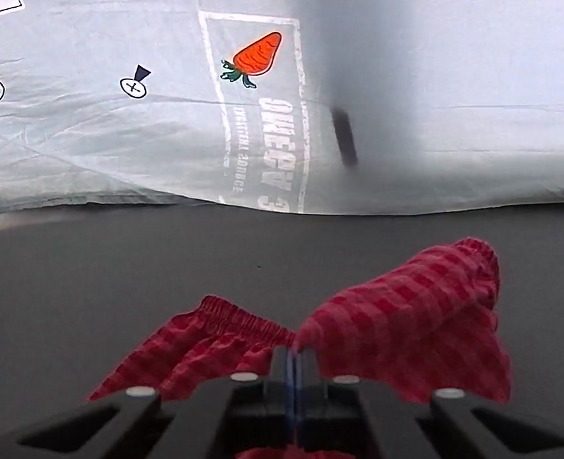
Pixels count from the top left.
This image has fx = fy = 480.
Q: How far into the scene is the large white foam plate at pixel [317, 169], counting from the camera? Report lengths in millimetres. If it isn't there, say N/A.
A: N/A
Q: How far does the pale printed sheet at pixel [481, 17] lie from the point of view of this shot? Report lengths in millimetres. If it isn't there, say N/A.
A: 297
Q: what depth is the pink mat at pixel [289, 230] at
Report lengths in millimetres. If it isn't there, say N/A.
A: N/A
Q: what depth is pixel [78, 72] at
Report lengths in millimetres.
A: 440
